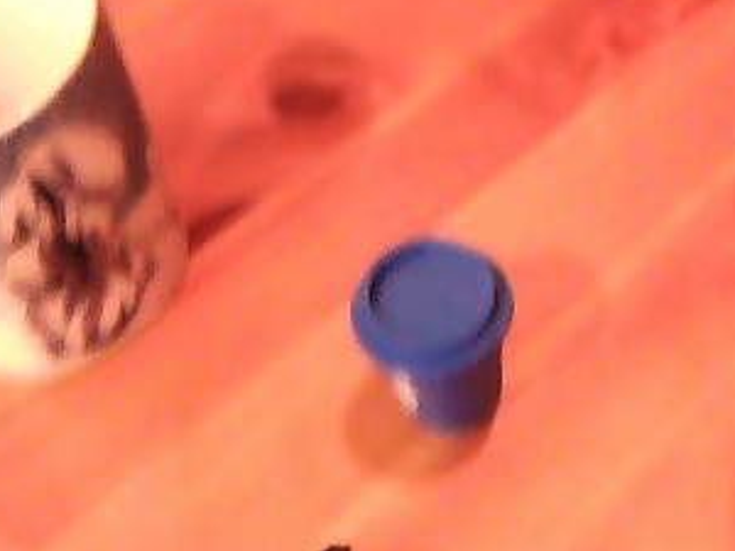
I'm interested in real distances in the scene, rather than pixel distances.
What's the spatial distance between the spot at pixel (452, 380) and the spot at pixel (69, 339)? 10 cm
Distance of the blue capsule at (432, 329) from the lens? 24 cm
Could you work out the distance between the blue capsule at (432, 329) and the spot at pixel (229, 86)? 15 cm
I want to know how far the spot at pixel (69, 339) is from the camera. 29 cm
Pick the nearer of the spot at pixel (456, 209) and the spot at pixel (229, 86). The spot at pixel (456, 209)
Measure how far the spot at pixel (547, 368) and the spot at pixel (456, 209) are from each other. 6 cm
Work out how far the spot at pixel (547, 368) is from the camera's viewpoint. 27 cm
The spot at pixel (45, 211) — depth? 26 cm
